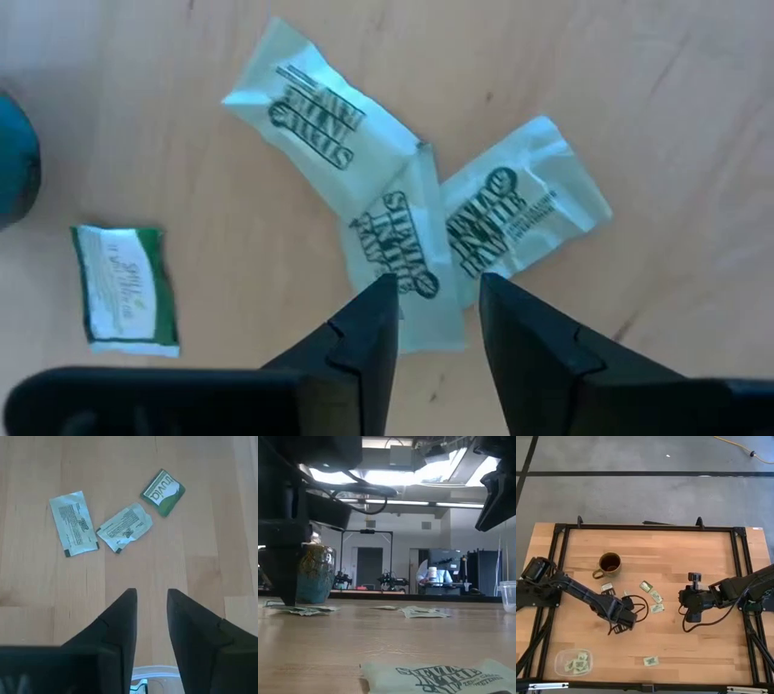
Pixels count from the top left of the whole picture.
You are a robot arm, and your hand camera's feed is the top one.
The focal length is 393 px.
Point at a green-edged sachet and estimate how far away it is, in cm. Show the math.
Position in the image: (121, 290)
Endpoints: (118, 228), (134, 354)
Size in the image = √((134 − 118)² + (354 − 228)²) = 127 px
Actual size ≈ 5.2 cm
Depth = focal length × actual size ÷ size in the image = 393 × 5.2 ÷ 127 = 16.1 cm
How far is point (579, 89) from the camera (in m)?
0.105
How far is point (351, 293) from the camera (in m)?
0.130
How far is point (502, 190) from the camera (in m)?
0.112
